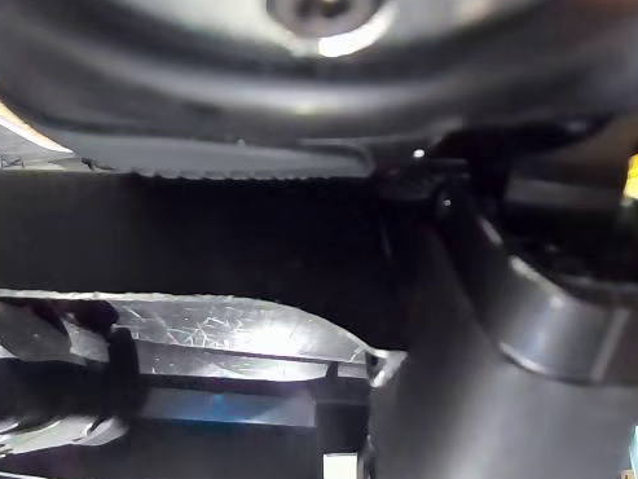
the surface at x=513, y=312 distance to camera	0.046 m.
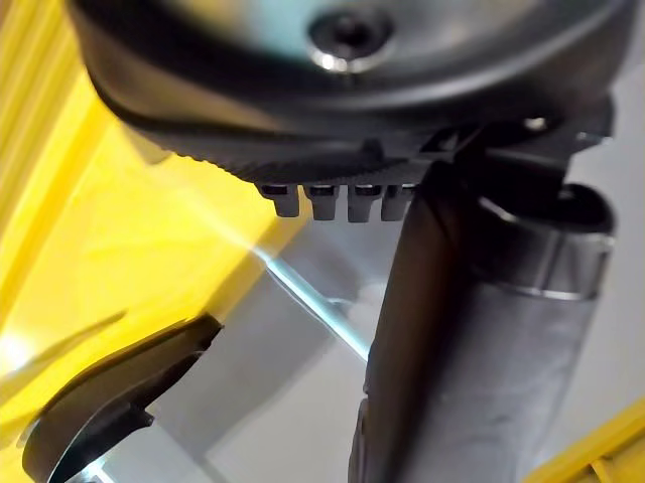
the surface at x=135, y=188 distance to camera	0.186 m.
